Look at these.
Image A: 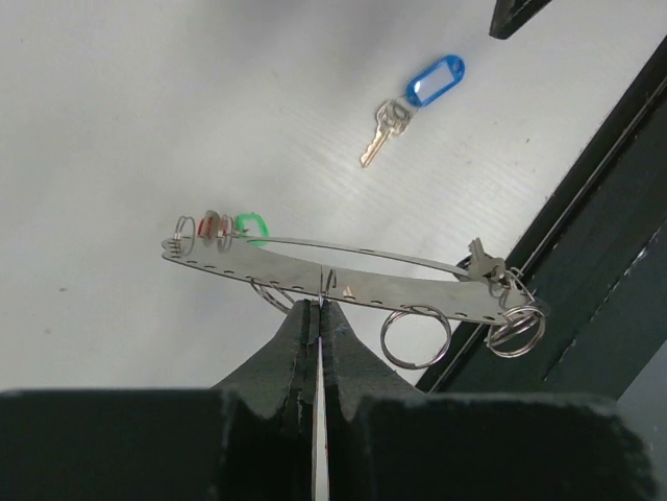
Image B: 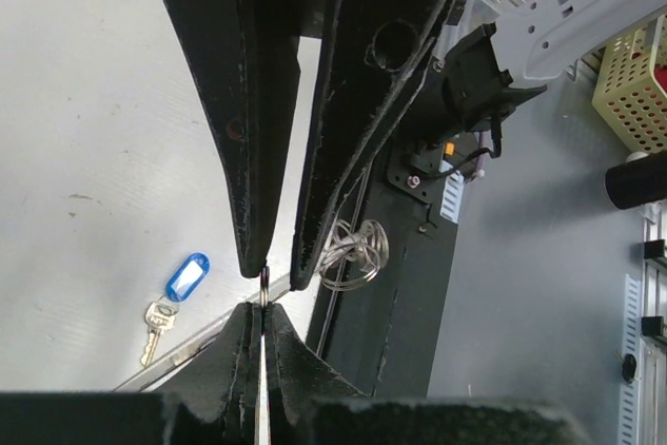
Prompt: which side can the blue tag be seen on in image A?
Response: right

